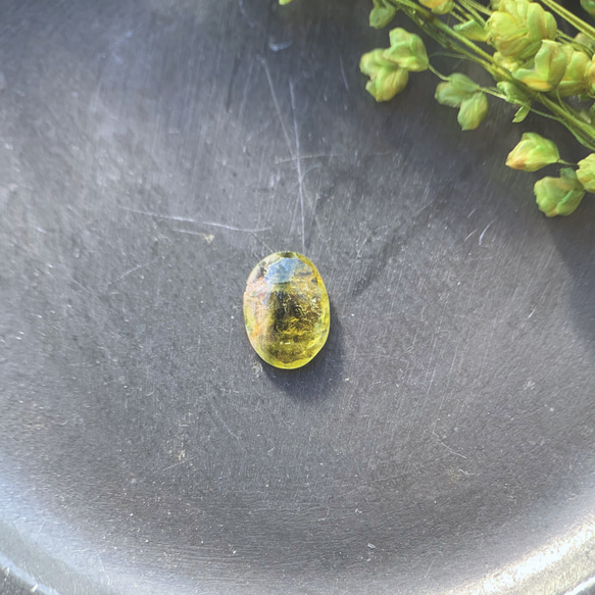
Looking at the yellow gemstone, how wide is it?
0.8 cm

